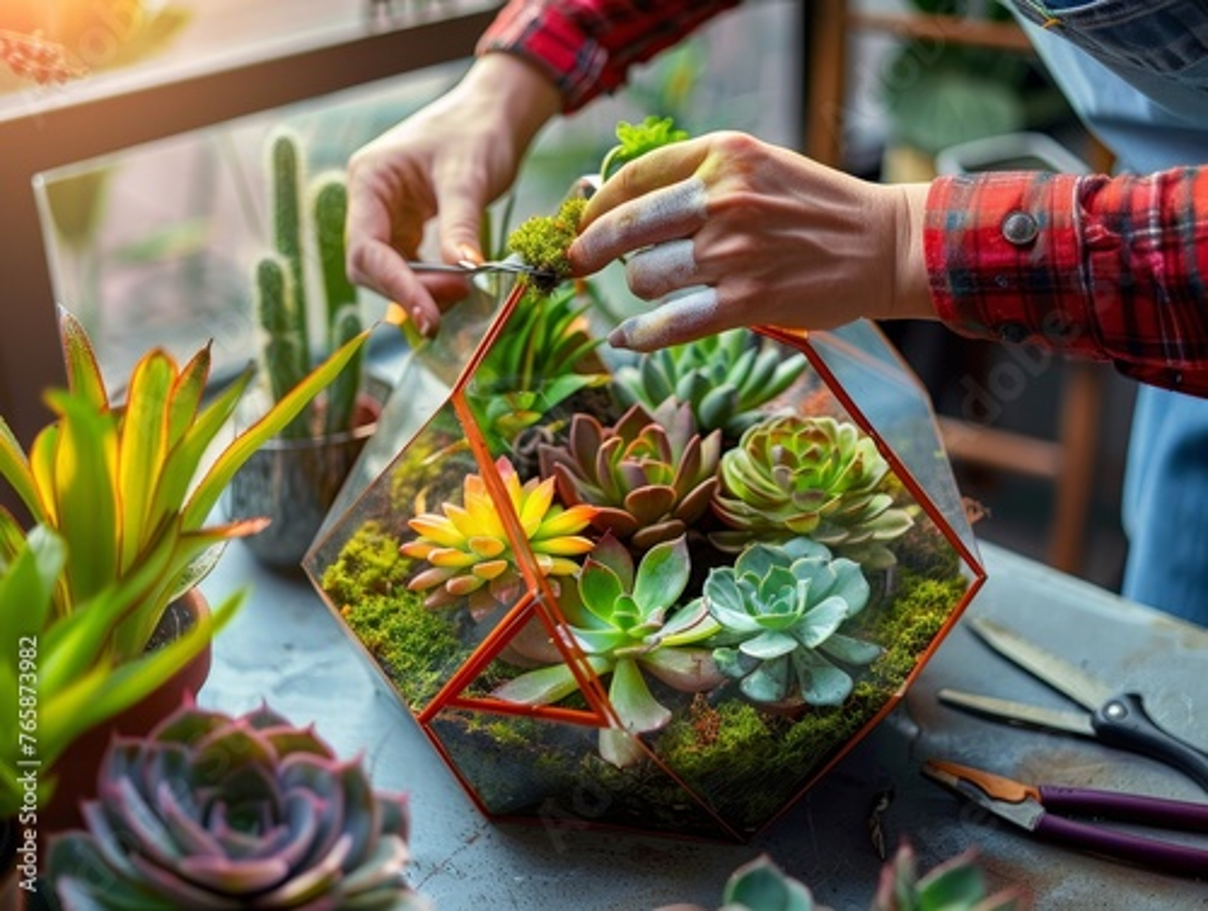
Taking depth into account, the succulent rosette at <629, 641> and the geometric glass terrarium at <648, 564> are 39 mm apart.
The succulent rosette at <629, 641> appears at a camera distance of 860 mm.
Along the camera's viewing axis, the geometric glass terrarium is 884 mm out.
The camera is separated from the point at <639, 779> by 867 mm.
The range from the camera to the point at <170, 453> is 804 mm.
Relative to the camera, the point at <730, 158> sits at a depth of 868 mm.
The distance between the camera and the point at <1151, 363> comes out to 882 mm.
